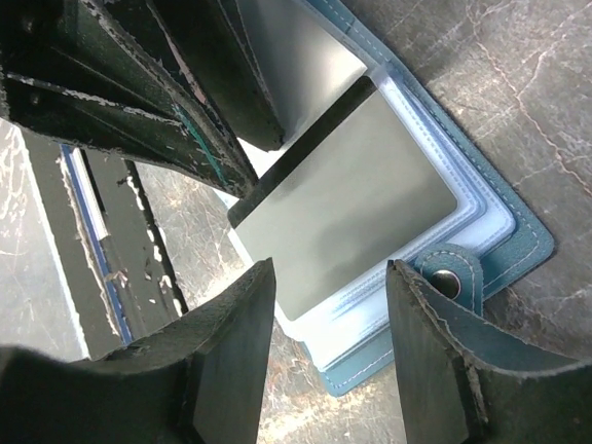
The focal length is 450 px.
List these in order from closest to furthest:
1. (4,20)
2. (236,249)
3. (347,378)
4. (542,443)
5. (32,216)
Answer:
(542,443) < (4,20) < (347,378) < (236,249) < (32,216)

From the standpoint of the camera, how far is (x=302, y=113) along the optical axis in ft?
0.56

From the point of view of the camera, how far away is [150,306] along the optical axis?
0.27 metres

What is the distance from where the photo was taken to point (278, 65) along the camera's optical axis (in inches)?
6.97

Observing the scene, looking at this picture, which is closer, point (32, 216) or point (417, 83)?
point (417, 83)

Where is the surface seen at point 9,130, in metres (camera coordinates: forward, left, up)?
(0.389, 0.237, 0.077)

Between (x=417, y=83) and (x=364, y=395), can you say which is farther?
(x=364, y=395)

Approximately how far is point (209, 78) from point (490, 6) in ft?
0.32

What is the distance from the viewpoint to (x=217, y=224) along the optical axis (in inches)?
8.83

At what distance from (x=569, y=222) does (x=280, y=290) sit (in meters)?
0.11

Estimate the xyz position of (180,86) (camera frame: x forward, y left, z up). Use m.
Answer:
(0.131, 0.033, 0.039)

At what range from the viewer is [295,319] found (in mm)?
179

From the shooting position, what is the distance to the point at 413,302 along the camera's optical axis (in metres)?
0.10

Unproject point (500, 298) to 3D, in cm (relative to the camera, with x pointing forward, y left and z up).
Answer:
(13.5, -6.4, -2.4)

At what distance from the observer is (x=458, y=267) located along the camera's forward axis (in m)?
0.14

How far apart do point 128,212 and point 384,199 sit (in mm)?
183

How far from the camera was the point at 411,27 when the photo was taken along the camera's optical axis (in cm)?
14.8

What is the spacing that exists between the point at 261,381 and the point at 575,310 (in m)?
0.09

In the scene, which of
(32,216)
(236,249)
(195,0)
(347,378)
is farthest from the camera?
(32,216)

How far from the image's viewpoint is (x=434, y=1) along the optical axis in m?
0.14

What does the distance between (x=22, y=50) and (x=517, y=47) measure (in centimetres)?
14.3

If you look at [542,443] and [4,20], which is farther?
[4,20]

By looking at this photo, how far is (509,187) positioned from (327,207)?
6.4 centimetres
